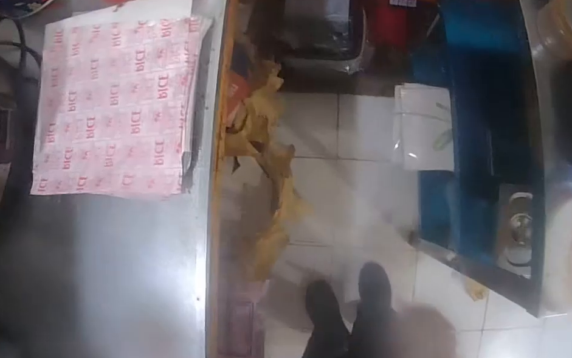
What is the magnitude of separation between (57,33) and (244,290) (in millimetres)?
717

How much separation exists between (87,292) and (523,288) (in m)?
0.67

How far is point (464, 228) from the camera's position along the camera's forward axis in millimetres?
735

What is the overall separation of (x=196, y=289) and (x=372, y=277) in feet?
2.82

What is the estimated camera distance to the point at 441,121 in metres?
1.05

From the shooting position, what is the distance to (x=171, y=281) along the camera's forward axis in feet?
1.58

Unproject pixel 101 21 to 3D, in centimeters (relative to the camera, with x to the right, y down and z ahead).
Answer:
(-29.2, -25.5, 50.5)

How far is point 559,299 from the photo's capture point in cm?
39.8

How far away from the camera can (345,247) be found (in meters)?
1.25

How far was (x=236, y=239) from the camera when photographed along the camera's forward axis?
103.6cm

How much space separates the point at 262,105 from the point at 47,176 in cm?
65.7

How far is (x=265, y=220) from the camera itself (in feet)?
3.42

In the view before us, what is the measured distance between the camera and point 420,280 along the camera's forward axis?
1.21m

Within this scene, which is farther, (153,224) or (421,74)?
(421,74)

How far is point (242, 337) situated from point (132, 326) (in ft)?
1.43

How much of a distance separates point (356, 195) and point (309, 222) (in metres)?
0.18

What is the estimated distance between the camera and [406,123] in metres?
1.12

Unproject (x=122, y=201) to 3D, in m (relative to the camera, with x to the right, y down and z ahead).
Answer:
(-0.227, 0.029, 0.483)

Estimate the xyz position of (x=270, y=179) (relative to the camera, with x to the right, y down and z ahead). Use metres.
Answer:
(-0.043, 0.001, 1.047)
